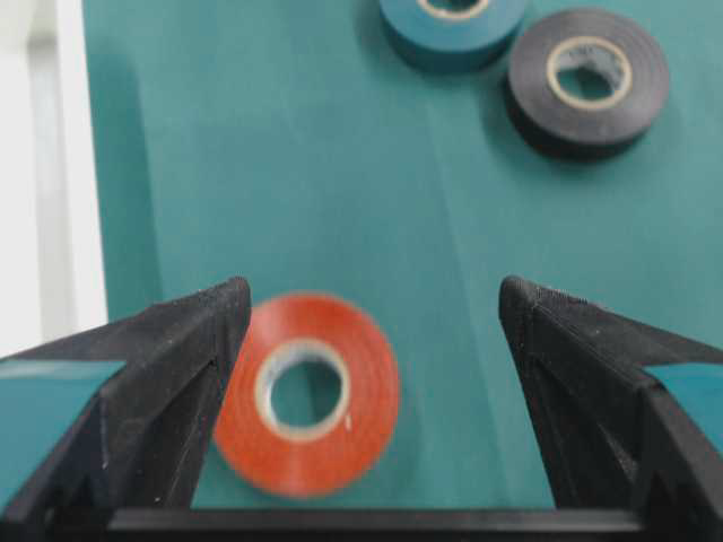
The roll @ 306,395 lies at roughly 29.3 cm from the camera.
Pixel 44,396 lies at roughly 9.4 cm from the camera.
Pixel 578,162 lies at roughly 32.2 cm from the camera.
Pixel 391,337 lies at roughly 30.0 cm from the camera.
